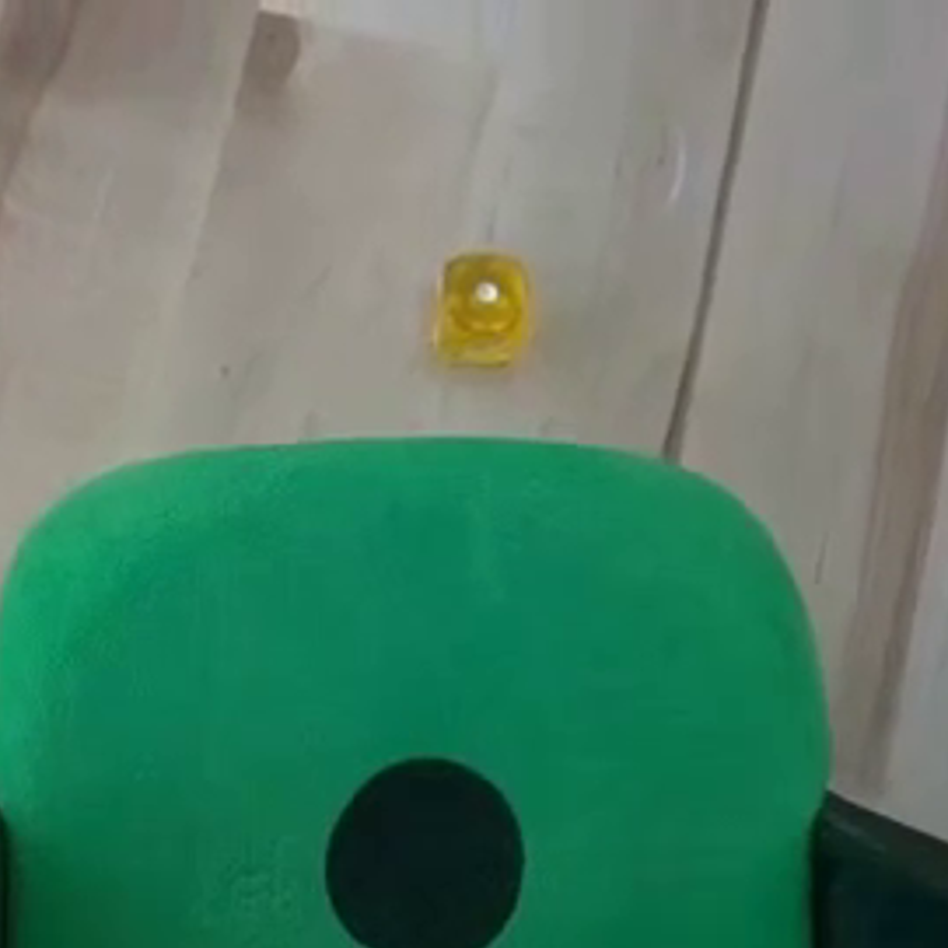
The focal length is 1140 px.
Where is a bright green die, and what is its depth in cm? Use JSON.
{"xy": [404, 869], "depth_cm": 9.7}
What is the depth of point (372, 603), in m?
0.099
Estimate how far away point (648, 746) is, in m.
0.098
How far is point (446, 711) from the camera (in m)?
0.098
